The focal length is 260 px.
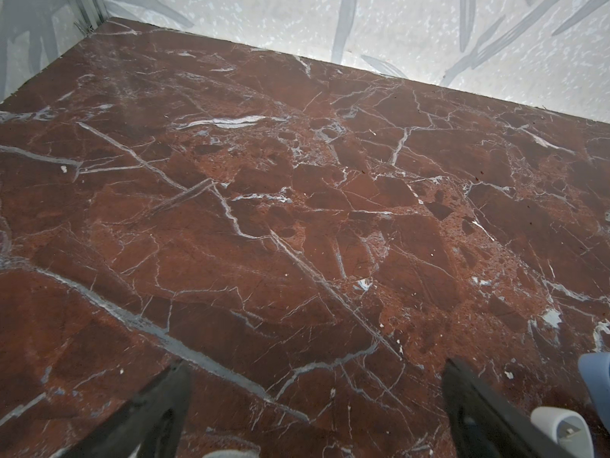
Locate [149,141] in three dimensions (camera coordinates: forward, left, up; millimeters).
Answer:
(270, 159, 84)

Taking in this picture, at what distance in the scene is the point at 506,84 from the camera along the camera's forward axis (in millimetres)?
455

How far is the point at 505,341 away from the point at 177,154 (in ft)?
1.108

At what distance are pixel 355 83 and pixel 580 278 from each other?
1.176 ft

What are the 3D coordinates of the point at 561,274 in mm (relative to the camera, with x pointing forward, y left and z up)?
(248, -259, -43)

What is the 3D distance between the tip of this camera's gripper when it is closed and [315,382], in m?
0.090

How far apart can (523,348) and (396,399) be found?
0.398 ft

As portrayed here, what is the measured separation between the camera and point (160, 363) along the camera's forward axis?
0.167 m

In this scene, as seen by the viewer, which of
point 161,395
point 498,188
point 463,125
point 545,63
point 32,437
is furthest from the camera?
point 545,63

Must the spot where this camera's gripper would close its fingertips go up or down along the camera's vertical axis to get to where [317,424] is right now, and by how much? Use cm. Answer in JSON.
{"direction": "down", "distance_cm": 6.3}

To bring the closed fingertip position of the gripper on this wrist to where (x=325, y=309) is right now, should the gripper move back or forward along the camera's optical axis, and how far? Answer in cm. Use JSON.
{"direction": "forward", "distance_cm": 10.5}

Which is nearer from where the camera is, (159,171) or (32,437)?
(32,437)

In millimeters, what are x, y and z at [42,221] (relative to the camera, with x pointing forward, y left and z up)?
(208, 204, 5)

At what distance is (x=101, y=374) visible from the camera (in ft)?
0.527

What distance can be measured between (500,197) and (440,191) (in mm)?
78

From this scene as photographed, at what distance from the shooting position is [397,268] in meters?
0.228

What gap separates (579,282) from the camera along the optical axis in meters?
0.246

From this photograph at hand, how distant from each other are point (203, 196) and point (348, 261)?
14.4cm

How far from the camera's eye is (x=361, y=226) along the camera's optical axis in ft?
0.810

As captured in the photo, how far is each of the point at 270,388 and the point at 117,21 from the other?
51.7 cm

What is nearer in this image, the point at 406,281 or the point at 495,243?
the point at 406,281

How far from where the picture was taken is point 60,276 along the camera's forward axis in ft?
0.617

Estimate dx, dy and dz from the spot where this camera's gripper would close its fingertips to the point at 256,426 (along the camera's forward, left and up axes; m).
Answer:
(0.061, 0.032, -0.060)

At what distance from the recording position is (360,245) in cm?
23.6

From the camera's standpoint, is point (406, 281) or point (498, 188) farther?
point (498, 188)

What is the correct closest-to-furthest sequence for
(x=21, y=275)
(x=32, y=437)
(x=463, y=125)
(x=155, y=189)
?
(x=32, y=437) < (x=21, y=275) < (x=155, y=189) < (x=463, y=125)

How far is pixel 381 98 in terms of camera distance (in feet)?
1.253
